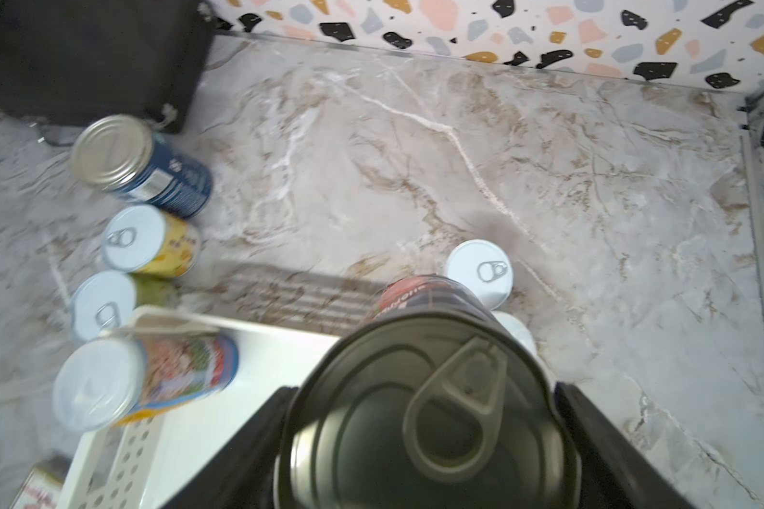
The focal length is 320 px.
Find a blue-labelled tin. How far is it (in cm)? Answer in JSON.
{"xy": [126, 161], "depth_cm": 35.0}
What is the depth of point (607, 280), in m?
0.410
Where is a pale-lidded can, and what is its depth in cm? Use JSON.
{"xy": [152, 243], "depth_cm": 37.3}
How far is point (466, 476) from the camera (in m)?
0.075
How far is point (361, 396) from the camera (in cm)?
8.0
